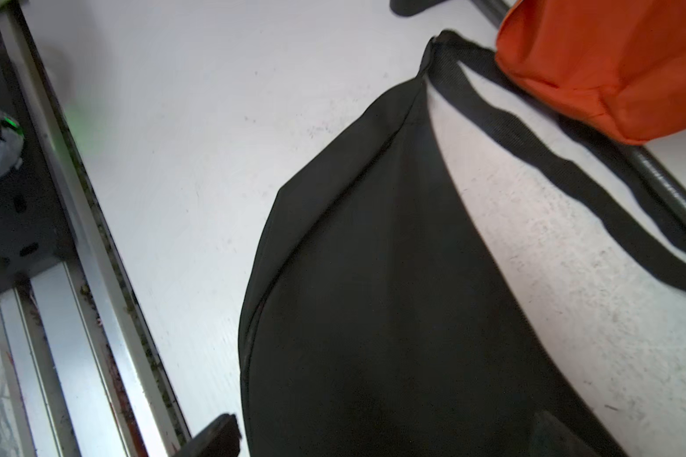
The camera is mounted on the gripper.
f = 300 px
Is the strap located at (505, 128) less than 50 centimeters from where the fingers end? yes
